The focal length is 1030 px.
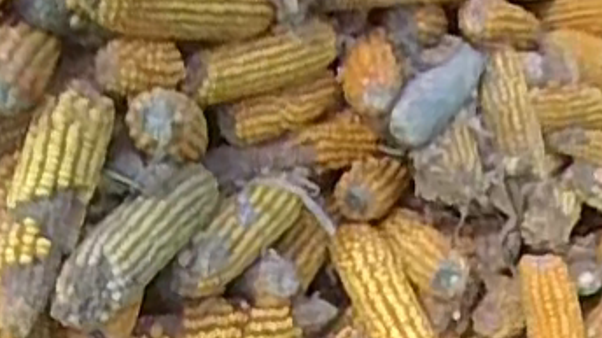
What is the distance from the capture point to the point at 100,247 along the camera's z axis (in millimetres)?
609

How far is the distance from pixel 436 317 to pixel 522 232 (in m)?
0.104

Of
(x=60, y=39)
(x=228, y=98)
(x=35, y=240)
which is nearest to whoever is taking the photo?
(x=35, y=240)

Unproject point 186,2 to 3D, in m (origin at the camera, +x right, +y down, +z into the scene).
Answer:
(-0.073, -0.106, 0.655)

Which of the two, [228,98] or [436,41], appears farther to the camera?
[436,41]

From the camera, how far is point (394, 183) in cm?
90.2

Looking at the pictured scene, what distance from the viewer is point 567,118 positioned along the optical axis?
3.225ft

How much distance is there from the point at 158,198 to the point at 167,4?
125mm

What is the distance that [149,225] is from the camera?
643 millimetres

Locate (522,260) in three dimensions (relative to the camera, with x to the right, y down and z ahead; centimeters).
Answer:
(18.9, 7.8, 89.5)

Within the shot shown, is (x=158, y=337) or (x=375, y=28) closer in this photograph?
(x=158, y=337)

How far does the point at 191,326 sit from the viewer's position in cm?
72.2

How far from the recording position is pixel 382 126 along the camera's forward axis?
0.840 m

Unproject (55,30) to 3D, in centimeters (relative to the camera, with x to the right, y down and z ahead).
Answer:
(-15.7, -8.8, 64.6)

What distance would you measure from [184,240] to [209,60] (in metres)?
0.130

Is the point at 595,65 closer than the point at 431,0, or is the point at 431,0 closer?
the point at 431,0

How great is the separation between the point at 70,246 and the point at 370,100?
0.286m

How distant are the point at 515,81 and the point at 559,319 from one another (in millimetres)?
207

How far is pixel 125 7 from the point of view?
0.621 metres

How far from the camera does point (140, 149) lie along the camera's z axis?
0.665m

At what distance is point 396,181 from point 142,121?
1.045 ft

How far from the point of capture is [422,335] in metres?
0.826

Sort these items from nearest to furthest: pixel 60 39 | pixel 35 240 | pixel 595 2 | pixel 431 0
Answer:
pixel 35 240 < pixel 60 39 < pixel 431 0 < pixel 595 2
